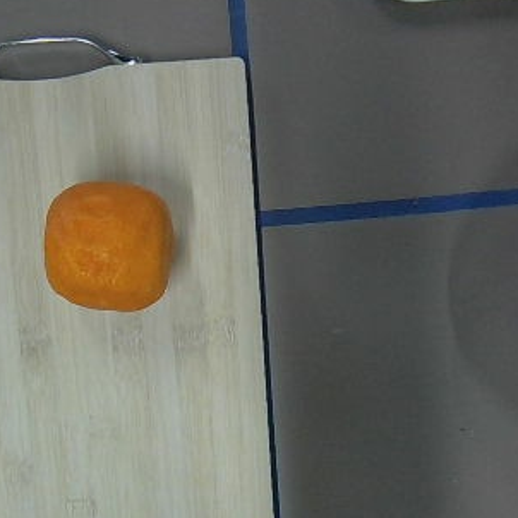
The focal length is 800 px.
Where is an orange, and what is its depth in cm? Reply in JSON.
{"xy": [107, 246], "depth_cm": 41.7}
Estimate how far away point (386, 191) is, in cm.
49.2
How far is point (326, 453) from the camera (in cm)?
52.2
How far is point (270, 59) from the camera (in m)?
0.48
